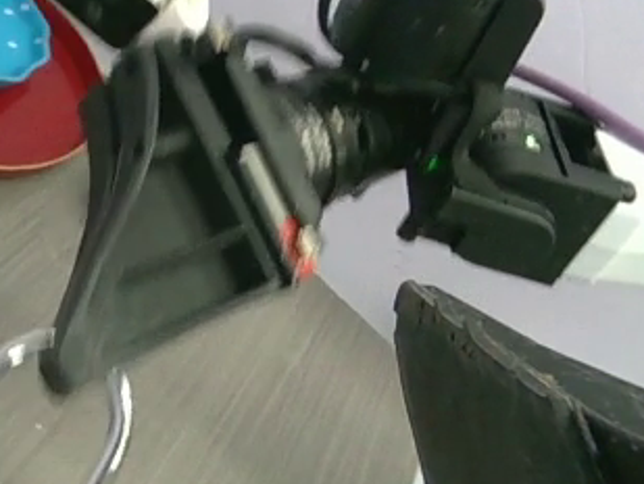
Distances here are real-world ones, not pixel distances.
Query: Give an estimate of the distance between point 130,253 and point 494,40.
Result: 16.2 centimeters
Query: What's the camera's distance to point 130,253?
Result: 25.5 centimeters
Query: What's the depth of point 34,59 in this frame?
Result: 75.9 centimeters
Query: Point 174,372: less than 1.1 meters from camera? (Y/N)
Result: Y
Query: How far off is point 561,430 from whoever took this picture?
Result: 9.3 centimeters
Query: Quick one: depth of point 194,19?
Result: 31.1 centimeters
